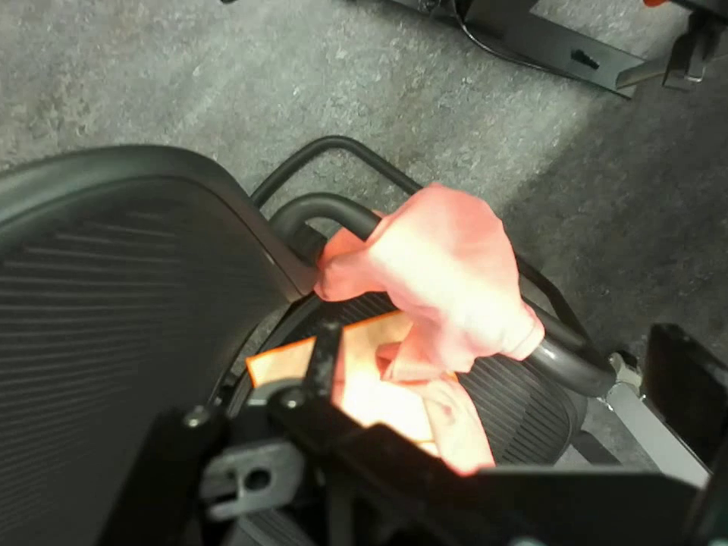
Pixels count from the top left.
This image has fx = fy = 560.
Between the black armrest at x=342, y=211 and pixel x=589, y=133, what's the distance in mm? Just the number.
798
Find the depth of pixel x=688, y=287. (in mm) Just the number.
1136
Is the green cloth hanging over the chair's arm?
The cloth there is pink, not green.
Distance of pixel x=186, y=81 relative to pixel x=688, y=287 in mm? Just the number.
1122
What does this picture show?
It shows a black chair on a grey floor with a pink cloth draped over its arm, seen past the dark parts of a gripper.
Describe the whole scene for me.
A black chair with a ribbed backrest stands on a mottled grey floor, seen from above. A pink cloth hangs over its curved black arm, and more pink fabric and a flat orange-edged item lie on the seat under bright light. Dark, blurry gripper parts fill the bottom of the view, and some dark equipment is visible at the top.
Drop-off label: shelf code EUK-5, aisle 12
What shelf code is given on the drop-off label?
EUK-5
